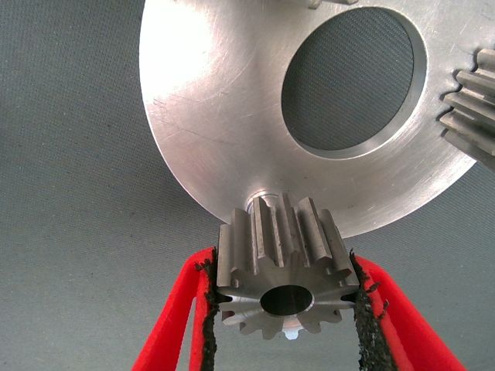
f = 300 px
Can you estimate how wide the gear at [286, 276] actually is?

around 36mm

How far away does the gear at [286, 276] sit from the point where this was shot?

around 79mm

